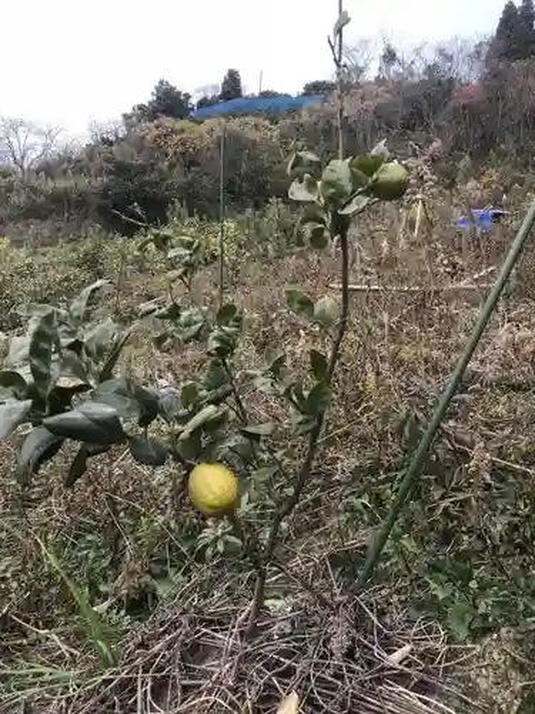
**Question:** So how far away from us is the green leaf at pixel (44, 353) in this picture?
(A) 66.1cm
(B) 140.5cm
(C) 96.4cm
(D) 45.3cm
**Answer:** (B) 140.5cm

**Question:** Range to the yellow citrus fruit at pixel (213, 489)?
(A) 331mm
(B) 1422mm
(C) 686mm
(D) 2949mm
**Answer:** (B) 1422mm

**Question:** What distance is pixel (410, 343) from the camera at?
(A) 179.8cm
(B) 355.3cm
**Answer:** (A) 179.8cm

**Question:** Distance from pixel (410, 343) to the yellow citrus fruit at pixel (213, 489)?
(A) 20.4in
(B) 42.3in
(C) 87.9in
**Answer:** (A) 20.4in

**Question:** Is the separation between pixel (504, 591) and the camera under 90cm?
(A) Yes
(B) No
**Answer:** (B) No

